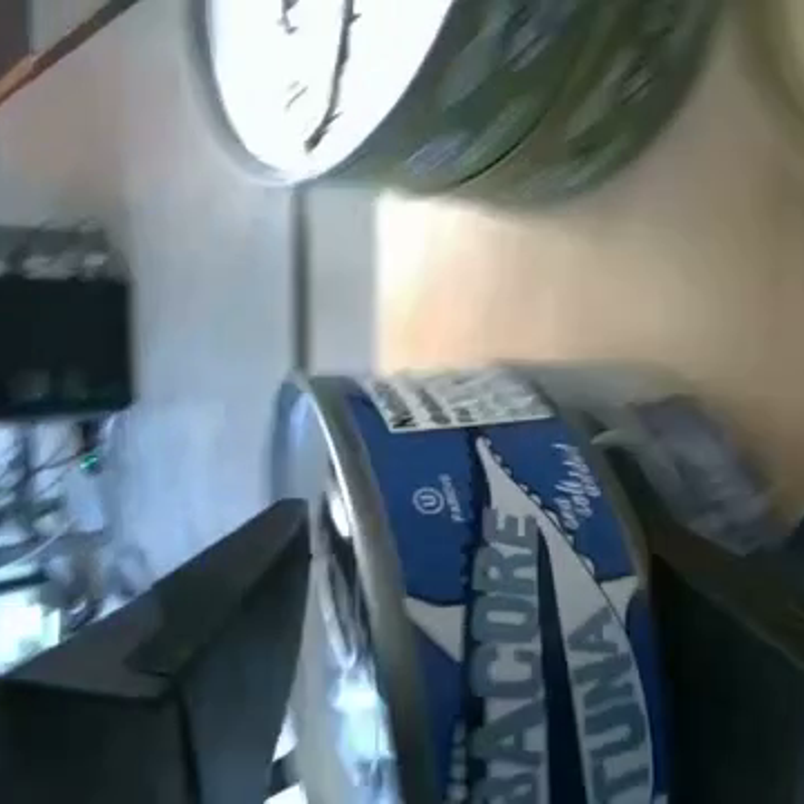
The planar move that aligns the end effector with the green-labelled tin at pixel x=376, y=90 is 0.5 inches left and 2.5 inches up.
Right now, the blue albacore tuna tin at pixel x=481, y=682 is 1.4 inches from the gripper tips.
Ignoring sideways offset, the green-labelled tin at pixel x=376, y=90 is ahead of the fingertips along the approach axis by 0.7 inches.
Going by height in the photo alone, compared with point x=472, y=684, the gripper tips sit higher.
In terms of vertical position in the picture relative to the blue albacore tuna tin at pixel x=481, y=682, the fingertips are further up.
